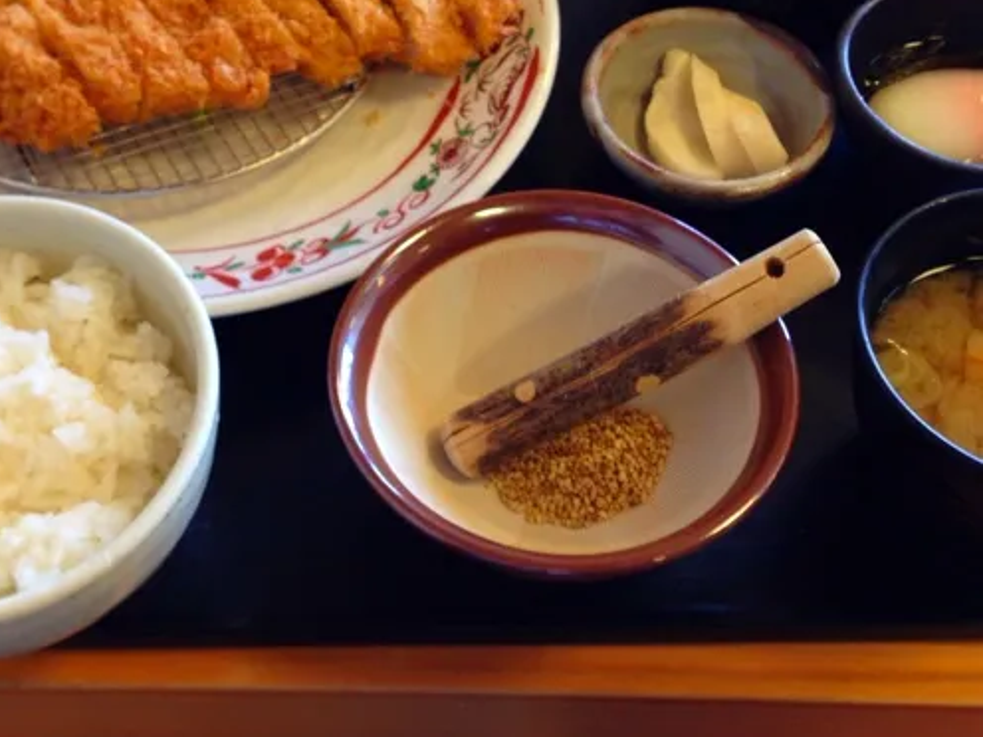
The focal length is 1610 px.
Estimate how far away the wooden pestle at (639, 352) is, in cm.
44.5
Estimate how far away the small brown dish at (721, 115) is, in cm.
55.3
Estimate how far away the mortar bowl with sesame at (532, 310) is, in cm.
46.4
